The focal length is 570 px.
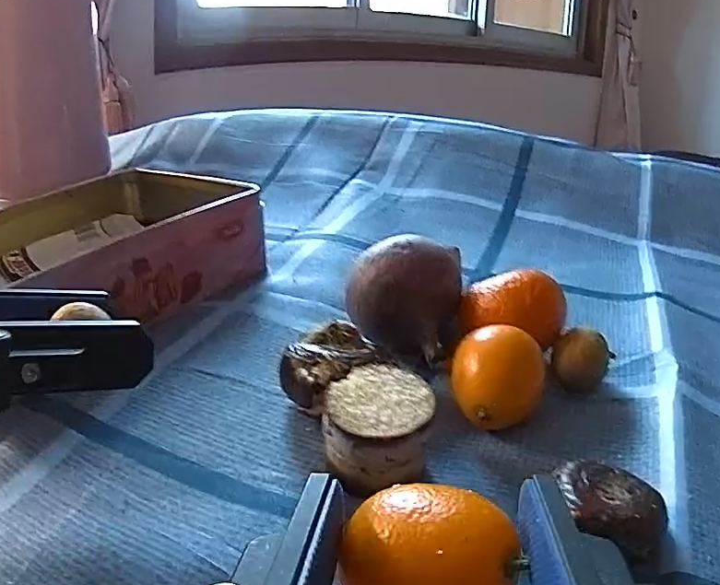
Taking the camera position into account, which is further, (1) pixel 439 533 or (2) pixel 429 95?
(2) pixel 429 95

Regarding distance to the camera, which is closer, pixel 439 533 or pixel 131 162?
pixel 439 533

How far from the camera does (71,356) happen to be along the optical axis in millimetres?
128

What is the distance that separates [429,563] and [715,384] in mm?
187

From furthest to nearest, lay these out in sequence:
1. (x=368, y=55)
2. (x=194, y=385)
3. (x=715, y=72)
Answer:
(x=715, y=72), (x=368, y=55), (x=194, y=385)

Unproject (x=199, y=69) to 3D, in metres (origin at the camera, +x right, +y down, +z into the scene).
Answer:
(-0.389, -0.531, 1.238)

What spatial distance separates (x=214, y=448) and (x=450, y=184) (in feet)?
1.016

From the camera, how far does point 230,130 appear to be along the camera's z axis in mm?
545

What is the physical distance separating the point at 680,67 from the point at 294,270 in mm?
2514

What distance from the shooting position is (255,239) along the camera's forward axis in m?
0.317

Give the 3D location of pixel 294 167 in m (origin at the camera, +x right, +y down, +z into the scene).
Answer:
(-0.058, -0.109, 0.483)

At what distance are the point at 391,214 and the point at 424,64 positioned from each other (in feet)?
4.559

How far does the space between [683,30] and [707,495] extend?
2613mm

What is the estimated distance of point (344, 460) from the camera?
6.47 inches

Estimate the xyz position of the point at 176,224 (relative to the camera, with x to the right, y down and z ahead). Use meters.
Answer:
(-0.091, -0.035, 0.271)

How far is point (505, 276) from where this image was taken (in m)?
0.231

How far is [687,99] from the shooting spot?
2.127m

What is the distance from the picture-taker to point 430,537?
0.329ft

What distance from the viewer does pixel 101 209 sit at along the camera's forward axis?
384mm

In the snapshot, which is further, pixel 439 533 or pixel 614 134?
pixel 614 134

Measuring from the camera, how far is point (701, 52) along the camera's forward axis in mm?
2003

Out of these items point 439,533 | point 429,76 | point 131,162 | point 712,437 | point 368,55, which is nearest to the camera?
point 439,533

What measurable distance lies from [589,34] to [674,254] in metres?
2.135
